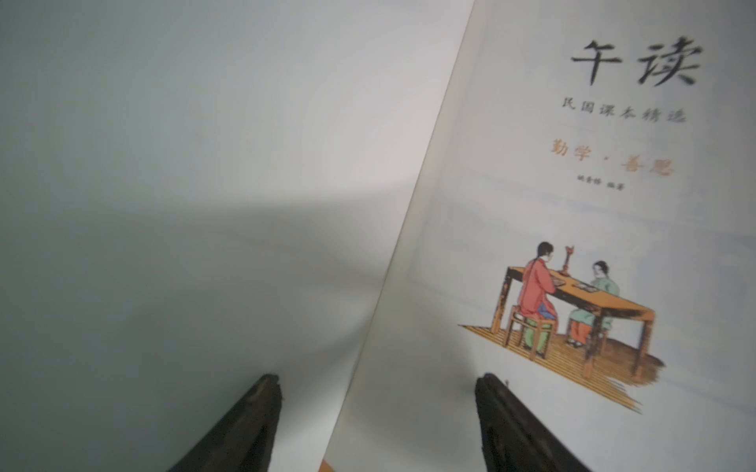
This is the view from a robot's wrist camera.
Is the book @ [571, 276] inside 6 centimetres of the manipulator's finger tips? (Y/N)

N

